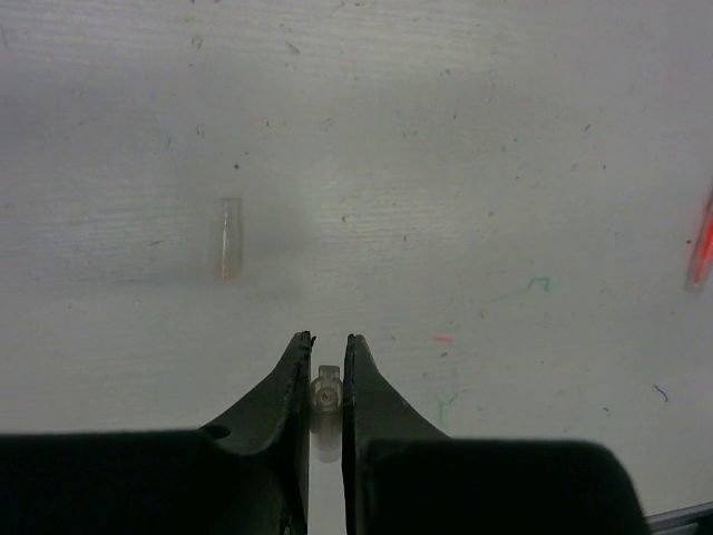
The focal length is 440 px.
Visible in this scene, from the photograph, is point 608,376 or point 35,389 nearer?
point 35,389

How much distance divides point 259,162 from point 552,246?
154 mm

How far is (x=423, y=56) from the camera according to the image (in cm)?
17.5

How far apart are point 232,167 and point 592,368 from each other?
24.3cm

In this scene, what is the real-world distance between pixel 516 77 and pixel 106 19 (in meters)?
0.16

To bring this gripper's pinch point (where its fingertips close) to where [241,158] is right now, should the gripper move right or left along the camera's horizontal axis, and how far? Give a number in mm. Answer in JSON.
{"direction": "left", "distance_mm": 41}

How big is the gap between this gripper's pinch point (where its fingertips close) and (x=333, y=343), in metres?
0.07

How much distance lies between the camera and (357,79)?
0.564ft

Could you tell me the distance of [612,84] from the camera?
20.0 cm

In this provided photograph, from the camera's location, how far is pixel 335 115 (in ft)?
0.58

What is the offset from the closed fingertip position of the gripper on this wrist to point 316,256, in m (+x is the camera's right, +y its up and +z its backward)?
(-0.013, 0.031, -0.049)

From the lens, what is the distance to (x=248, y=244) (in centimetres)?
18.8

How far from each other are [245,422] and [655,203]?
0.807ft

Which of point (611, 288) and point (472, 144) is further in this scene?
point (611, 288)

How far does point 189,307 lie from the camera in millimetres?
192

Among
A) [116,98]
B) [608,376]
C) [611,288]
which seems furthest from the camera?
[608,376]

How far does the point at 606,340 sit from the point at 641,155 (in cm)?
11.2

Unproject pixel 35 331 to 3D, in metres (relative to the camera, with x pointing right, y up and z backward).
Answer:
(-0.138, -0.025, -0.180)

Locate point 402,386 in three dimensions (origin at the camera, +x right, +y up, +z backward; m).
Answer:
(0.022, -0.064, -0.240)

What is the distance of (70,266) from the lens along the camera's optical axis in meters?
0.17

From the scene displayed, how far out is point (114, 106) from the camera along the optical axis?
0.510 ft

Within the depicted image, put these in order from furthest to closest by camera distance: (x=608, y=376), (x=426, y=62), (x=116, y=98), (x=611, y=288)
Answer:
(x=608, y=376), (x=611, y=288), (x=426, y=62), (x=116, y=98)

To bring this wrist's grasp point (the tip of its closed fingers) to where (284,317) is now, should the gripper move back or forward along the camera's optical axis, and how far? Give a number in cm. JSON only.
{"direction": "forward", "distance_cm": 5.8}

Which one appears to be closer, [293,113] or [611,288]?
[293,113]

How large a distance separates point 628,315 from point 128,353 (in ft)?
0.91

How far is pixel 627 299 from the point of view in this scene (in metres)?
0.26

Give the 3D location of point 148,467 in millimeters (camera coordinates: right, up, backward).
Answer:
(-16, -15, -32)
